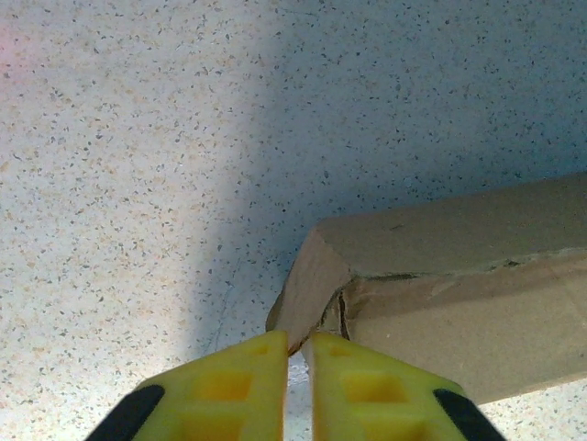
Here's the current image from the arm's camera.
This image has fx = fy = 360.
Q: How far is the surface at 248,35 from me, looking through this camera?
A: The surface at 248,35 sits about 0.252 meters away.
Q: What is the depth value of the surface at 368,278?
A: 0.109 meters or so.
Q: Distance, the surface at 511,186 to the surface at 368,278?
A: Estimated: 0.236 meters.
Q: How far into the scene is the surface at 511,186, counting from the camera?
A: 0.284 meters from the camera.
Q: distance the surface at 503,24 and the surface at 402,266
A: Approximately 0.262 meters.
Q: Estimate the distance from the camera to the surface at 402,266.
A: Maybe 0.115 meters.
